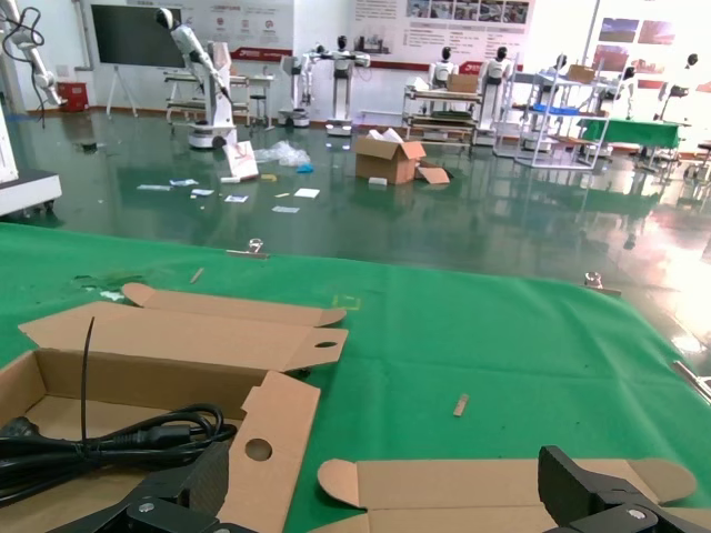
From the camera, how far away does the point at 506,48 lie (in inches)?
197.56

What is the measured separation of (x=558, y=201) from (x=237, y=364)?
3755 millimetres

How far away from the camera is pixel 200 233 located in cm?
275.7

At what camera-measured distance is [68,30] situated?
506.7cm

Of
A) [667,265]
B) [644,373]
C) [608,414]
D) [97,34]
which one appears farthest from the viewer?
[97,34]

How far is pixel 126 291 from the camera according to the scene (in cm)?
59.2

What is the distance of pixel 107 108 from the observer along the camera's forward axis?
18.199 ft

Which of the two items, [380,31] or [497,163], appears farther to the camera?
[380,31]

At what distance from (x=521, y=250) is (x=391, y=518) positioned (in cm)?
267.3

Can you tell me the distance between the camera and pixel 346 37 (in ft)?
17.920

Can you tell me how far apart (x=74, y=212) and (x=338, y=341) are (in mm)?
3065

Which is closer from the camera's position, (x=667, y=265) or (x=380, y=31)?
(x=667, y=265)

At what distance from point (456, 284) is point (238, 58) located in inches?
236.27

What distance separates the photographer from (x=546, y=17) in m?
4.927

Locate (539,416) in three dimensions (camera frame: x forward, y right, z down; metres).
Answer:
(0.437, 0.183, 0.149)

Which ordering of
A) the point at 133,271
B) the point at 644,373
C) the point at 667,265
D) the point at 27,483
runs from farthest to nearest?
the point at 667,265 > the point at 133,271 > the point at 644,373 > the point at 27,483

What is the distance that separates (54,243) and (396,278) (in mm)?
585

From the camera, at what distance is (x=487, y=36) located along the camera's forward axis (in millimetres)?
5130

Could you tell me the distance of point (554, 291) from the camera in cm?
68.9

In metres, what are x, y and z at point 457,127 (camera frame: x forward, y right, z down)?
(4.902, 1.120, -1.606)

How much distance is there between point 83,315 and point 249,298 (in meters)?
0.205

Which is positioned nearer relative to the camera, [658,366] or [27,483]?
[27,483]

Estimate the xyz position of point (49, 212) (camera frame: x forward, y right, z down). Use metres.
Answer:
(2.789, -1.998, -0.368)
